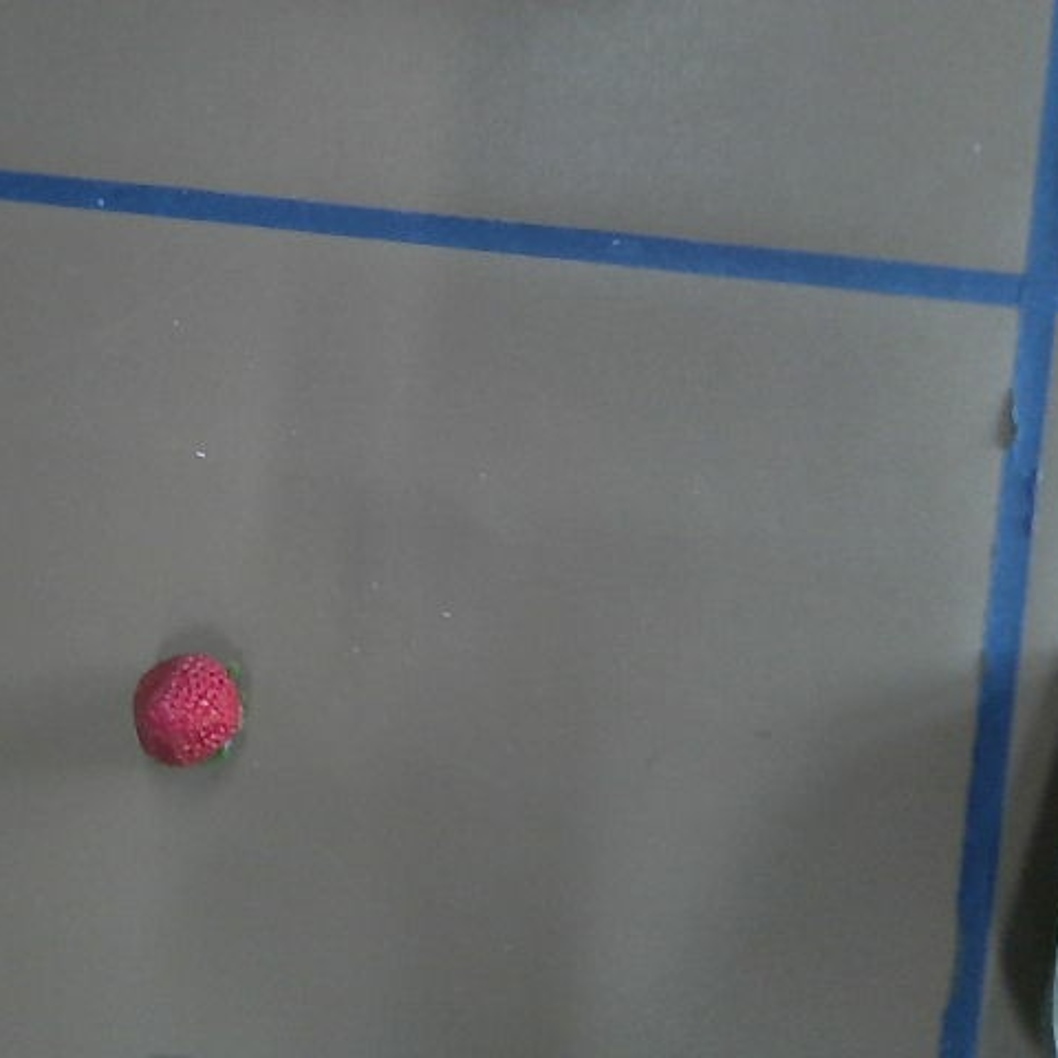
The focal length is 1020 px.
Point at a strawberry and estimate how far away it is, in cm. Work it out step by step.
Location: (186, 695)
Edges: (188, 655), (188, 763)
Span in the image = 763 - 655 = 108 px
Physical span ≈ 3.0 cm
Depth = focal length · physical span / span in the image = 1020 · 3.0 / 108 = 28.3 cm
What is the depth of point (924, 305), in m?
0.298
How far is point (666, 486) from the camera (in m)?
0.302
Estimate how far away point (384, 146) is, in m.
0.319
